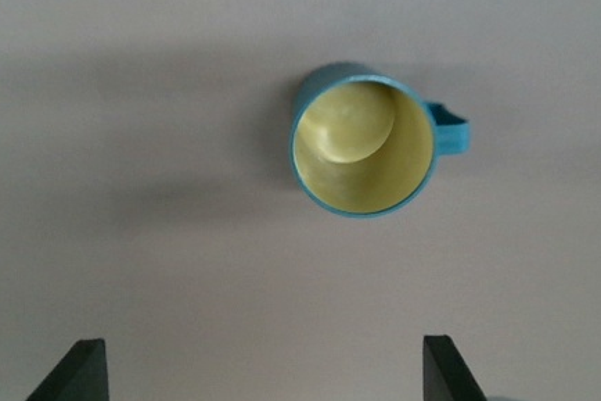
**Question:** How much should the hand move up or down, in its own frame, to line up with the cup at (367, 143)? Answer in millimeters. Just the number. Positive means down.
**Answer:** -37

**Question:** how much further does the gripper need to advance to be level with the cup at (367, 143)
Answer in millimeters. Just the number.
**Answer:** 236

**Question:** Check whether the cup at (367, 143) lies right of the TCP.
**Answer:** Yes.

